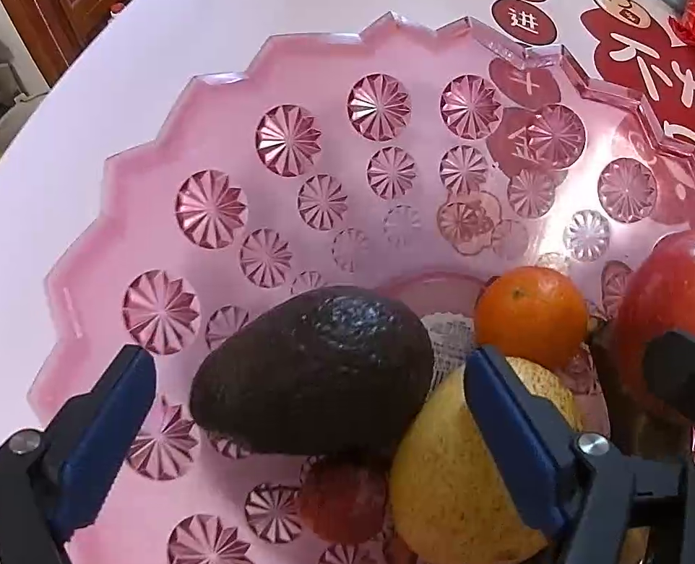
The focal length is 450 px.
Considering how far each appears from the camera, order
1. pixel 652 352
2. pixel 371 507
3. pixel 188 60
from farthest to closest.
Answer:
1. pixel 188 60
2. pixel 371 507
3. pixel 652 352

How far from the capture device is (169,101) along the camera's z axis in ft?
0.761

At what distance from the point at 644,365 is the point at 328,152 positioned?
0.143 meters

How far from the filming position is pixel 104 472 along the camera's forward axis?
0.077 m

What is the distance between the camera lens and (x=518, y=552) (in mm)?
104

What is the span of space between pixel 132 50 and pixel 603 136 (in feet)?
0.963

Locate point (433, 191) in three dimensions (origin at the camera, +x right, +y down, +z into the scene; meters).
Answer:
(0.040, -0.040, 0.197)

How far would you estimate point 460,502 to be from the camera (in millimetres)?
108

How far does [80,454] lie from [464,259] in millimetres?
174

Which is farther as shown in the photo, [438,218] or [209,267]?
[438,218]

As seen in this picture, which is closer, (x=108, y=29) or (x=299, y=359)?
(x=299, y=359)

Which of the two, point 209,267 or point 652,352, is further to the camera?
point 209,267

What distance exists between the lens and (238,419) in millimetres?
119

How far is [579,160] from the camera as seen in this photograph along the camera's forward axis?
182 millimetres

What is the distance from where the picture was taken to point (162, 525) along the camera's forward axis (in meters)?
0.111

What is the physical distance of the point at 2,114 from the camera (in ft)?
2.983

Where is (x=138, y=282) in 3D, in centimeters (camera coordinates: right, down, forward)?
(-7.0, 0.1, 13.7)

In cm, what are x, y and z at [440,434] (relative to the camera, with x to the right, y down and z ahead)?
(2.7, 4.3, 11.9)

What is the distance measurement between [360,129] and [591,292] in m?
0.130

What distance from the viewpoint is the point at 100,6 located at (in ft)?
3.121

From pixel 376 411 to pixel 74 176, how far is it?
0.205m

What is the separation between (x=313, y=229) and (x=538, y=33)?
25.0cm

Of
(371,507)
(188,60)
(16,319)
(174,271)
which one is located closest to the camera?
(371,507)
